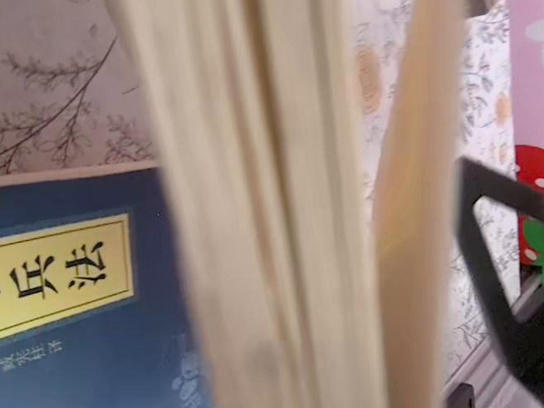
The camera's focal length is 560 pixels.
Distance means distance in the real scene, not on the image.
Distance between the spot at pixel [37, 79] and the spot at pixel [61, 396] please 10.7 cm.
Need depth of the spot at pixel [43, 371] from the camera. 20.5 cm.
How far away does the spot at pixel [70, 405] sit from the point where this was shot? 21.1 cm.
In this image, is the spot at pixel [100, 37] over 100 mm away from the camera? Yep.
